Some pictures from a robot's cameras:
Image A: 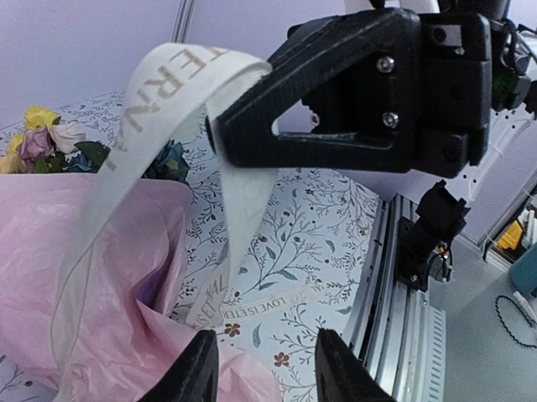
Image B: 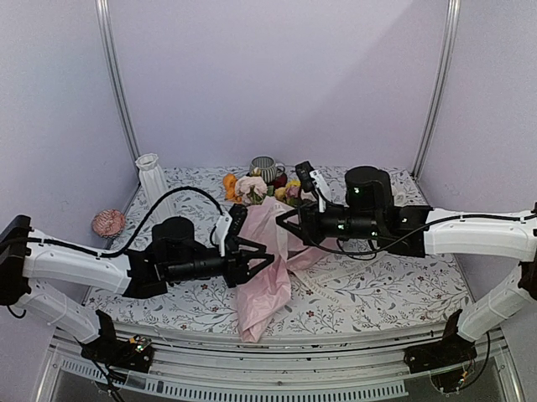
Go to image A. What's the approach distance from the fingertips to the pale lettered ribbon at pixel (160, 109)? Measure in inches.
0.5 inches

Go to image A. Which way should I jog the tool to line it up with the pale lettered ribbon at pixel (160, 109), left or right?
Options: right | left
left

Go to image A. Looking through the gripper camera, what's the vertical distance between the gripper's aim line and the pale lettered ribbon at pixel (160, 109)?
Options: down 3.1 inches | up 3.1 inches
up 3.1 inches

